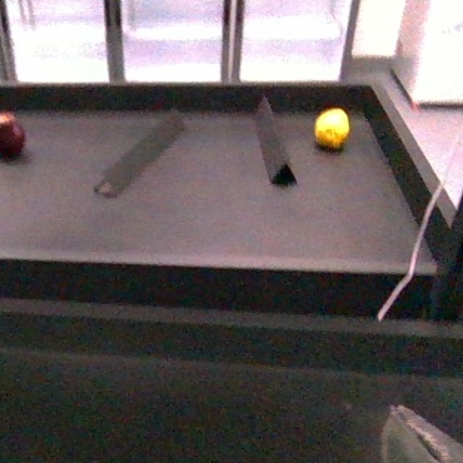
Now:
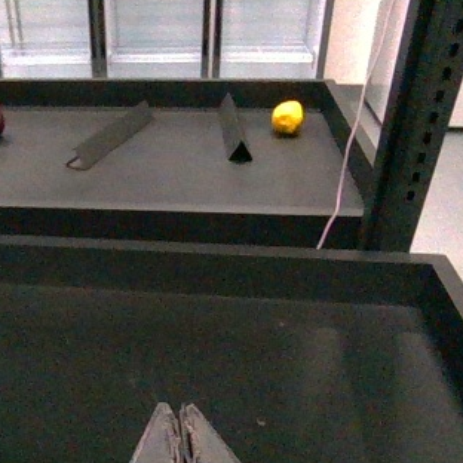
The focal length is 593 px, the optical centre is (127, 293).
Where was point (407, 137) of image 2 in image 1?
out of view
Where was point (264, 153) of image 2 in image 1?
[309, 173]
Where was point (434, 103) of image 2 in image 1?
out of view
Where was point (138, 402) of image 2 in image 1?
out of view
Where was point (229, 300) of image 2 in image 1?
[287, 373]
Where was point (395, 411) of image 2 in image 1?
out of view
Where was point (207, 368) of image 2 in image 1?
out of view
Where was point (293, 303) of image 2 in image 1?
[357, 377]
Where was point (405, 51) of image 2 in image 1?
out of view
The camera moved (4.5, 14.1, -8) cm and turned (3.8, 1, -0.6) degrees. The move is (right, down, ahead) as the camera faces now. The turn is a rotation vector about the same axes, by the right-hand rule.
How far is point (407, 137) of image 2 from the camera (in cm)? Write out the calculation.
Match in image 1: out of view, so can't triangulate
Depth ≈ 70.2 cm
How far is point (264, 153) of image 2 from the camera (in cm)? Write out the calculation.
Match in image 1: (309, 173)
Lens distortion: small
Without the rotation = (309, 173) rotated by (-3.8, -1, 0.6) degrees = (297, 216)
Parallax in y = 216 − 153 = 63 px
Pixels from centre = 216 − 293 = -77 px
Depth = (focal length × move down − pixels from centre × move ahead) / parallax = (593 × 14.1 − (-77) × (-8)) / 63 = (8361.3 − 616) / 63 = 7745.3 / 63 = 122.9 cm
